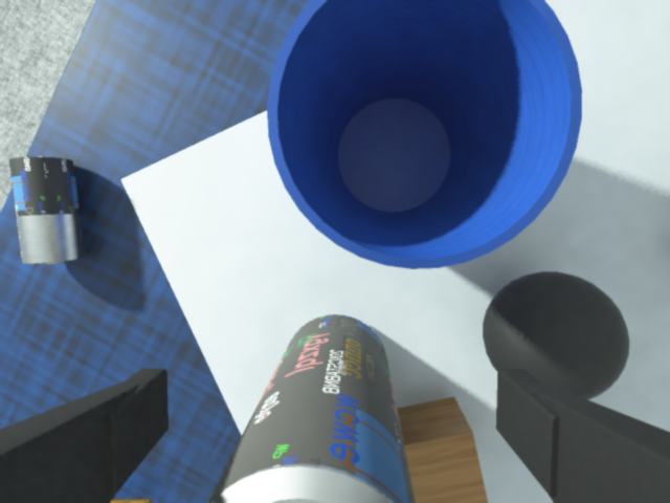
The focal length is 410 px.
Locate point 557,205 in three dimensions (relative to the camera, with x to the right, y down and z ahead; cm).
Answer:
(11.0, -2.3, 20.3)

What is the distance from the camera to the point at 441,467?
183mm

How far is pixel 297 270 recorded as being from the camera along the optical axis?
21.3 centimetres

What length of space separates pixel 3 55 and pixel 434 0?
1.37m

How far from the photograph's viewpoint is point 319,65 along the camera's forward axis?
5.33 inches

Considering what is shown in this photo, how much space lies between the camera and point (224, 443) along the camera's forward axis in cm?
22.6

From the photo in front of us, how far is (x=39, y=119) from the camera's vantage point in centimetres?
108.3

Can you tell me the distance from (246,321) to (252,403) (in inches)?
1.81

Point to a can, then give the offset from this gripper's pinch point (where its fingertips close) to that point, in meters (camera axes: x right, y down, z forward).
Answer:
[322,425], offset (-0.002, -0.001, -0.020)

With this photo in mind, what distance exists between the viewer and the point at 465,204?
15.7cm

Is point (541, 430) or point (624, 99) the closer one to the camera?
point (541, 430)

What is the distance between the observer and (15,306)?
0.23 m

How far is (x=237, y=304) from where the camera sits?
0.712ft

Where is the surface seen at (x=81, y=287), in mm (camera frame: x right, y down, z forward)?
(-137, 20, 221)

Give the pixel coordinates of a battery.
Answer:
(46, 210)

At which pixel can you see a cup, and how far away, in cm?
(424, 124), 19.9 cm

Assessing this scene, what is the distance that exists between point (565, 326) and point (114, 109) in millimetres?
232

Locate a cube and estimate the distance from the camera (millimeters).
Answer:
[441, 453], 183 millimeters

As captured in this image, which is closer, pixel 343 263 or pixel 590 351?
pixel 590 351

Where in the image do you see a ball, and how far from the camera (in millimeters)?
(557, 332), 156 millimeters

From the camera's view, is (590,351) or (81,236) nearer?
(590,351)

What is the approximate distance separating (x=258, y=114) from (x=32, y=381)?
19.3 cm
